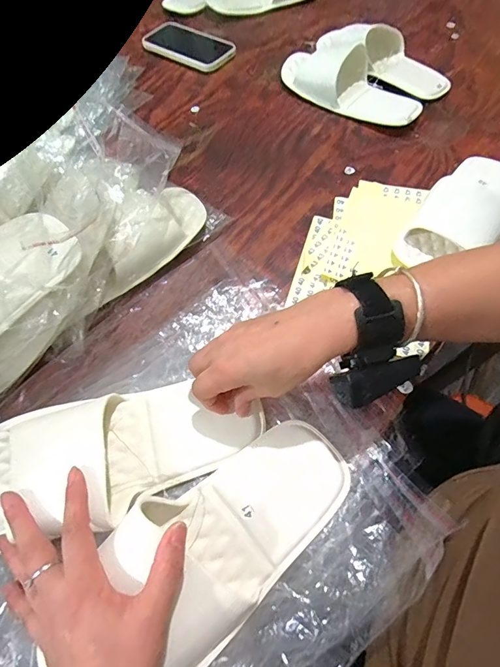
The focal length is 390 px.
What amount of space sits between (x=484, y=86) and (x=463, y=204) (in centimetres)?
32.1

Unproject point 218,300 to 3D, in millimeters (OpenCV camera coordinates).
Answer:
(-35, -37, 435)

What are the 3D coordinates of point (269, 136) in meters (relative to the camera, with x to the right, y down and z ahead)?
(0.030, -0.292, 0.579)

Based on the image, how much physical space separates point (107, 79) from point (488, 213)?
600mm

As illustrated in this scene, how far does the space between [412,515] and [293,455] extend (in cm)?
10.3

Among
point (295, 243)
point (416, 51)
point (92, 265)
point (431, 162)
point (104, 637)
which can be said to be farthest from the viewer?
point (416, 51)

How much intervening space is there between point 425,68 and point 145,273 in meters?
0.58

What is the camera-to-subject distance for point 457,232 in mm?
463

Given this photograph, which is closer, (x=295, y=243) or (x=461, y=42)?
(x=295, y=243)

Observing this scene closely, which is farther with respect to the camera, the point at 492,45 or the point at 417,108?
the point at 492,45

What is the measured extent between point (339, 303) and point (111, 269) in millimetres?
261

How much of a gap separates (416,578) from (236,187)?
0.47 meters

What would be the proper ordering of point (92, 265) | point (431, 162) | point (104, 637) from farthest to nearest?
point (431, 162)
point (92, 265)
point (104, 637)

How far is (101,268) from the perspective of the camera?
421 millimetres

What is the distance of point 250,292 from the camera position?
438 mm

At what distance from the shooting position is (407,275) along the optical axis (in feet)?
0.97

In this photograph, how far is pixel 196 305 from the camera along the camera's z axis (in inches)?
17.03

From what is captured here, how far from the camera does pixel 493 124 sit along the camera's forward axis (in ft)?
1.90

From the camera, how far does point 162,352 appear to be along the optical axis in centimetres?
41.0

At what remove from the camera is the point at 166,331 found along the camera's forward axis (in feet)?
1.38

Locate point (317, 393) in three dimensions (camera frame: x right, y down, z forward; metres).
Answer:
(0.065, 0.059, 0.378)

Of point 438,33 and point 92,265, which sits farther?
point 438,33

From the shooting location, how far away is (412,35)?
0.69 m
